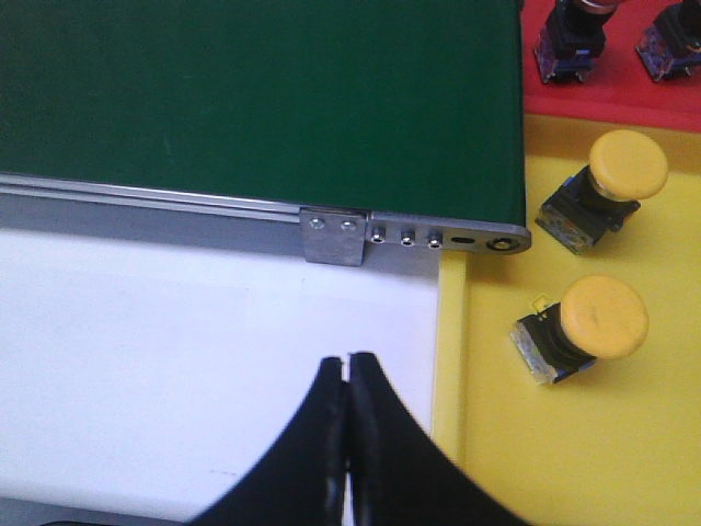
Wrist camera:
How far is the spot at (523,398) from where the picture was taken? Answer in m. 0.297 meters
How far away from the viewer does the spot at (338,59) sit? Answer in m. 0.291 meters
Figure out whether the spot at (616,57) or the spot at (609,151) is nearer the camera. the spot at (609,151)
Can you tell if the spot at (674,128) is more than 0.22 meters away from the camera? yes
